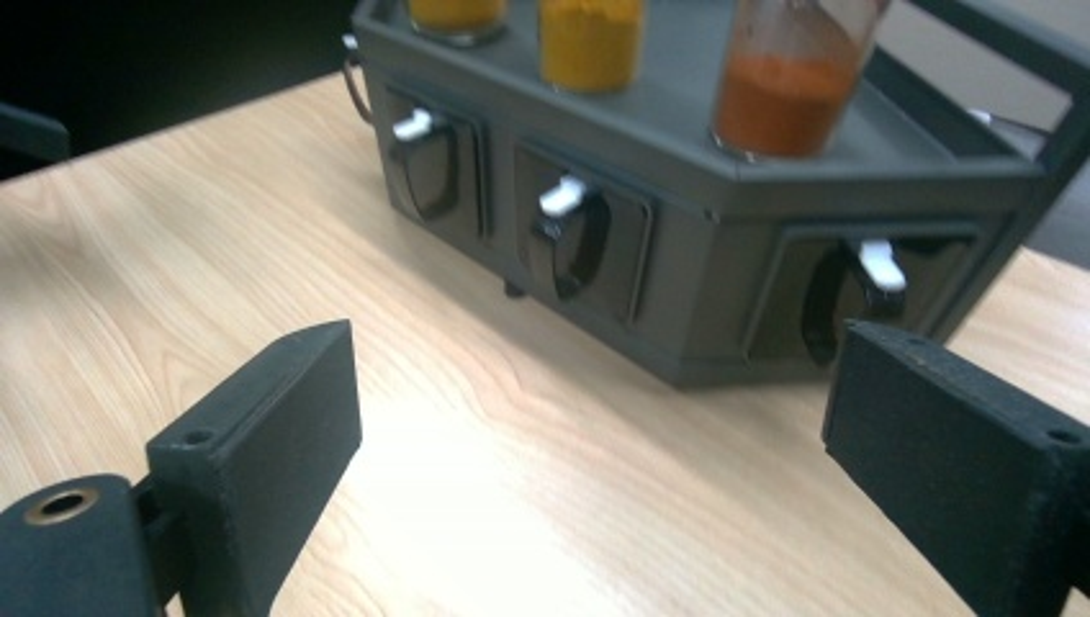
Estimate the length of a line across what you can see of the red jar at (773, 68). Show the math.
Physical size ≈ 5.6 cm
Opposite edges: (725, 57), (855, 87)
Size in pixels = √((855 - 725)² + (87 - 57)²) = 133 px
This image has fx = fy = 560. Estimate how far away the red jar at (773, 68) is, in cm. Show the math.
Distance = focal length · physical size / size in pixels = 560 · 5.6 / 133 = 23.6 cm
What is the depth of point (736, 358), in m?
0.296
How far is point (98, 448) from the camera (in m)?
0.291
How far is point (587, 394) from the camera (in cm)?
32.1
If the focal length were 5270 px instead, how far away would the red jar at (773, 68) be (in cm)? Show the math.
Distance = focal length · physical size / size in pixels = 5270 · 5.6 / 133 = 221.9 cm
